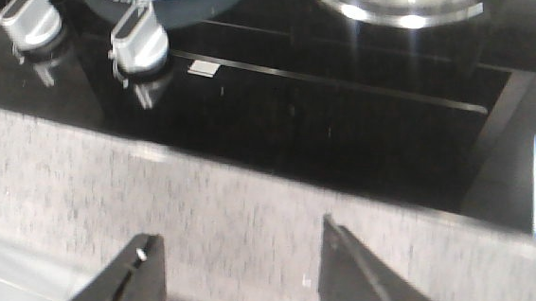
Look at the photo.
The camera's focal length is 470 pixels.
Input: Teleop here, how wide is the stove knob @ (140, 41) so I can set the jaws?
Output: About 0.043 meters
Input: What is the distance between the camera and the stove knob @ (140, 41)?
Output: About 0.334 meters
